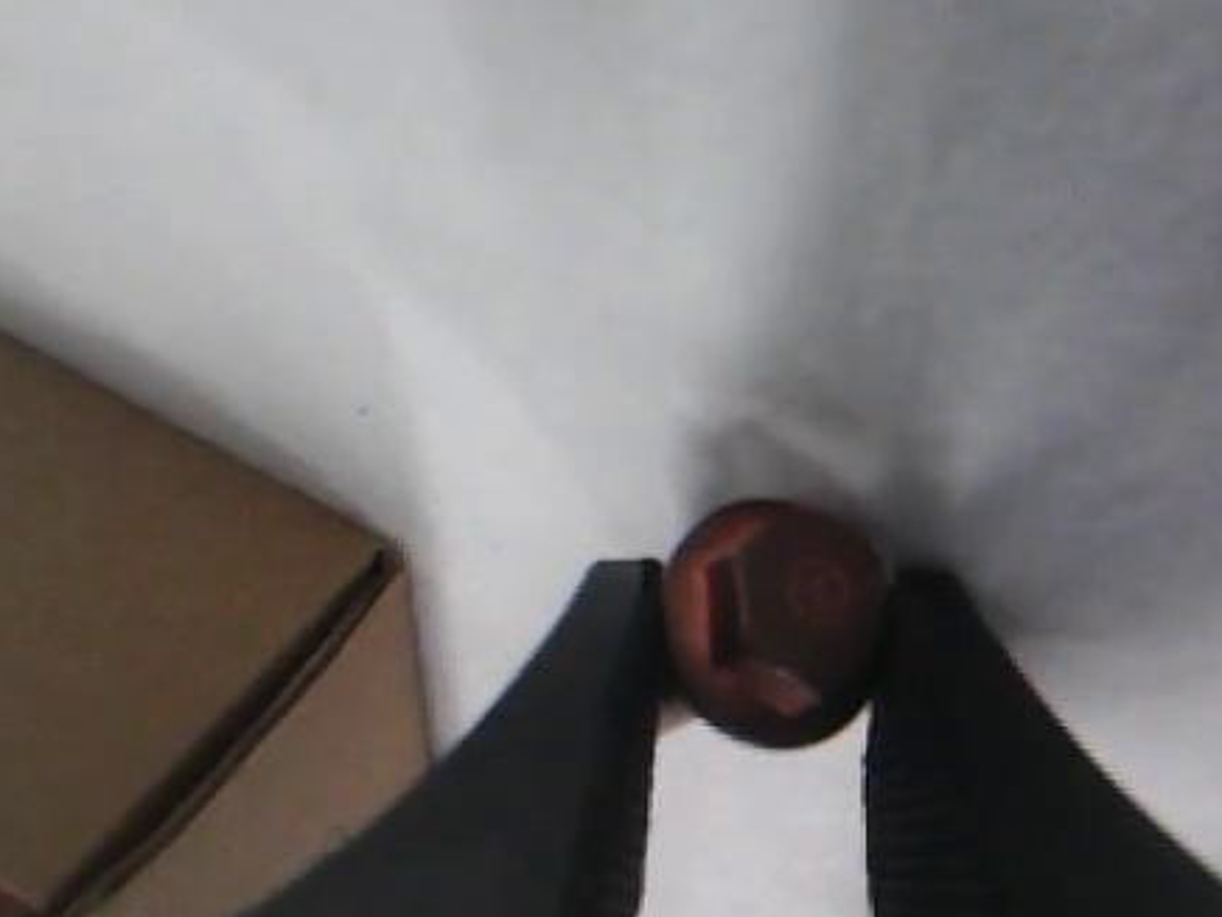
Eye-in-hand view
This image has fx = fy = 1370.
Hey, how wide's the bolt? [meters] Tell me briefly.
In reality, the bolt is 0.017 meters wide.
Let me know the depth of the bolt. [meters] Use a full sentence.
The distance between the lens and the bolt is 0.107 meters.
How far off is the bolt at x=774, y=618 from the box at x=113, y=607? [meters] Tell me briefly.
From the box to the bolt it is 0.079 meters.
